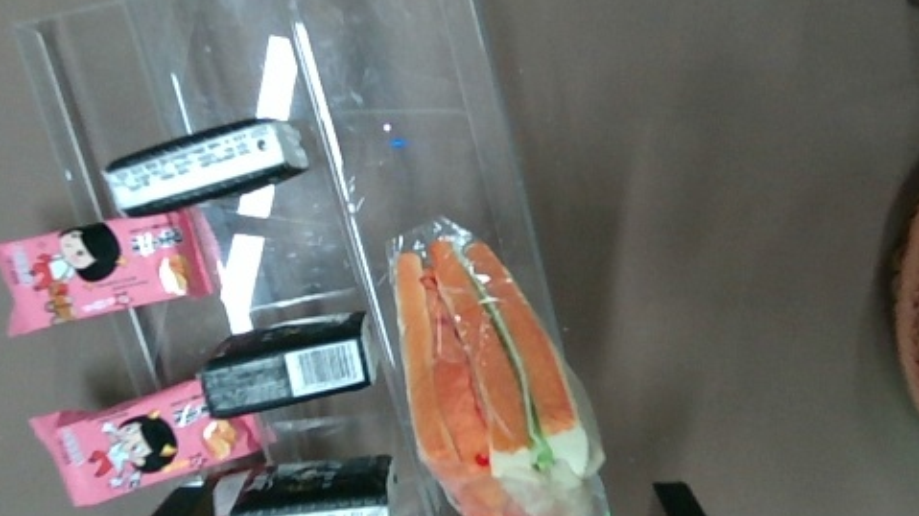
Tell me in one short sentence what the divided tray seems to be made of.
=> It seems to be made of clear, rigid plastic.
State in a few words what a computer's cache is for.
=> Quick access to frequently used data
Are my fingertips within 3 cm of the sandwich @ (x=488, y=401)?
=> no
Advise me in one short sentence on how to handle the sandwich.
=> Grip it gently around the middle so the soft bread doesn't get squashed.
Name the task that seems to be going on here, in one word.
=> Sorting
